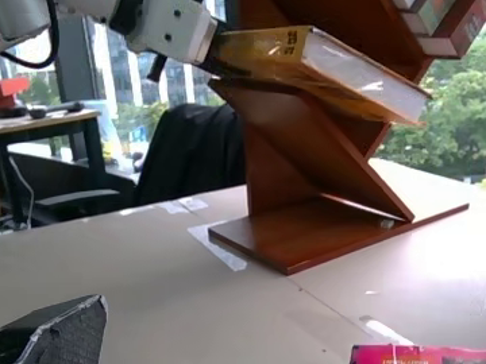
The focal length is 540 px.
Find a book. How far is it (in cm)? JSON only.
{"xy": [324, 62], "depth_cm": 43.0}
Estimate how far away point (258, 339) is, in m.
0.43
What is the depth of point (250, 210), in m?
0.71
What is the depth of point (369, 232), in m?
0.62
